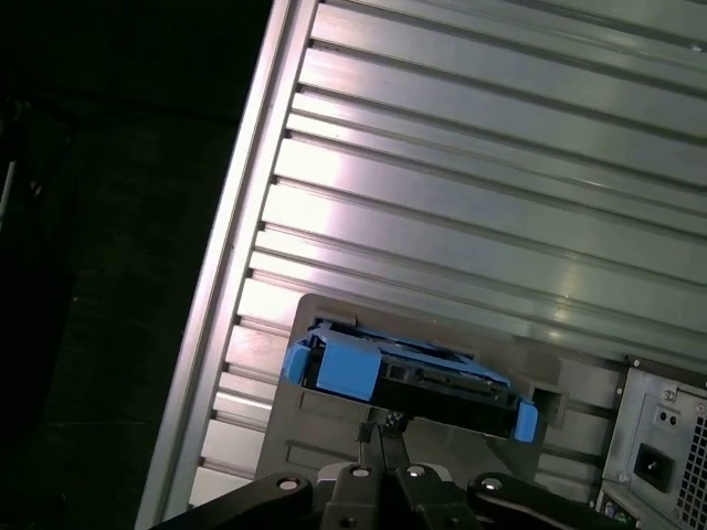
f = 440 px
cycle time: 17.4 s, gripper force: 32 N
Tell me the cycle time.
The cycle time is 17.4 s.
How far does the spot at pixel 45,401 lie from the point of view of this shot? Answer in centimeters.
117.5
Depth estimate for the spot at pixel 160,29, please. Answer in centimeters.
121.2
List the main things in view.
A ridged metal surface, a blue and black part on a grey plate, a black gripper, and a metal box with a socket and a grille.
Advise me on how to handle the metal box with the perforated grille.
Check that it is unpowered and unplugged before moving it, and hold it by its solid sides rather than by the socket or grille.
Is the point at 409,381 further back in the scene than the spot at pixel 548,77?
no
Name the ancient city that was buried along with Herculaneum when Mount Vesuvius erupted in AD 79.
Pompeii was buried in that eruption.
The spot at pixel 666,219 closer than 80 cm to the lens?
yes
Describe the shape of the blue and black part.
It is long and roughly rectangular, with protruding blue pieces at its ends.
